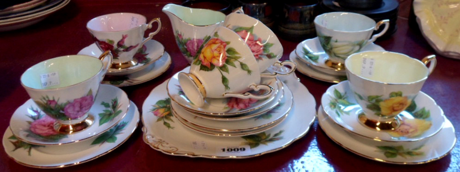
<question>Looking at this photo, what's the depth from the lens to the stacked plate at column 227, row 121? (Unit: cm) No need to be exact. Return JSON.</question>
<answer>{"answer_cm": 55}</answer>
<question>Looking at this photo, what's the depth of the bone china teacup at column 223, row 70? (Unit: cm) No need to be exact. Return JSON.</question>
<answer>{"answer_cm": 55}</answer>
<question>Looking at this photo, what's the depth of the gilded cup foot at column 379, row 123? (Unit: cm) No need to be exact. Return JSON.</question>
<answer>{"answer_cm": 56}</answer>
